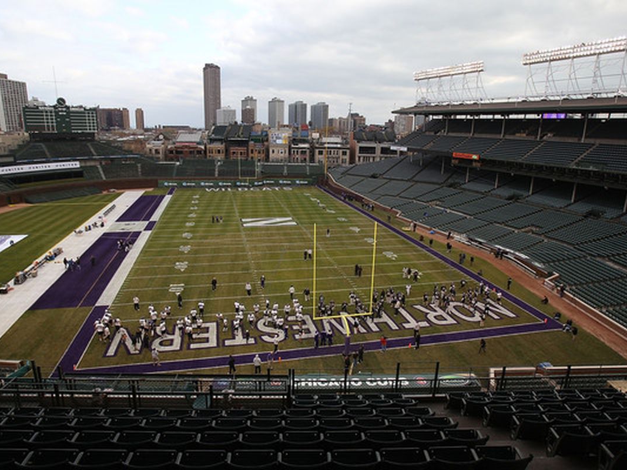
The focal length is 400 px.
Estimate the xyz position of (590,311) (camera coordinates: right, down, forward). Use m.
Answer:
(17.81, 4.93, 25.51)

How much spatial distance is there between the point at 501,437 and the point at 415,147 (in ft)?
209

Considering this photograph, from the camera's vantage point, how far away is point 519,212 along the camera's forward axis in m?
44.5

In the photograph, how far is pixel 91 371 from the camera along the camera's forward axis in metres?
19.1

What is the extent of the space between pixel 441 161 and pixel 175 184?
50.2 meters

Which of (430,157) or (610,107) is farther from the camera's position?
(430,157)

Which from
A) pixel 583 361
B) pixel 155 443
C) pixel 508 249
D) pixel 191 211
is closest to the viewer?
pixel 155 443

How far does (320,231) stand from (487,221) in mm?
18810

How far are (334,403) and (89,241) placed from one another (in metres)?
37.7

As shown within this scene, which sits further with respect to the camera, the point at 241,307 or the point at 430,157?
the point at 430,157

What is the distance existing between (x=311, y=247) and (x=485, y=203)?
24.6 metres

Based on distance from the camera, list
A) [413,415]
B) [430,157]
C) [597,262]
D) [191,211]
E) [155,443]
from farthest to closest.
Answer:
[430,157], [191,211], [597,262], [413,415], [155,443]

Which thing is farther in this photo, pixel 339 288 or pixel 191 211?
pixel 191 211

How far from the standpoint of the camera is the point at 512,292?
2952 centimetres

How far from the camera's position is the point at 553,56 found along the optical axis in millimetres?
47083

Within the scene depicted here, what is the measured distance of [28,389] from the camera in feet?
37.9

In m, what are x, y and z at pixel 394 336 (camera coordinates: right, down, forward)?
(4.60, 5.81, 22.90)

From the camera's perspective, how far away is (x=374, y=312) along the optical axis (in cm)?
2557

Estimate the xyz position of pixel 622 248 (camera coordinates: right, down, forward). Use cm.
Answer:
(2495, 107, 3206)

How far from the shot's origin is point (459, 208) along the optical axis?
2017 inches

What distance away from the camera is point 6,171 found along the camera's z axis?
61.4 m

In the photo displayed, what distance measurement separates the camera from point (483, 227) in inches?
1720

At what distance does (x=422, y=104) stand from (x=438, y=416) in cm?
7037
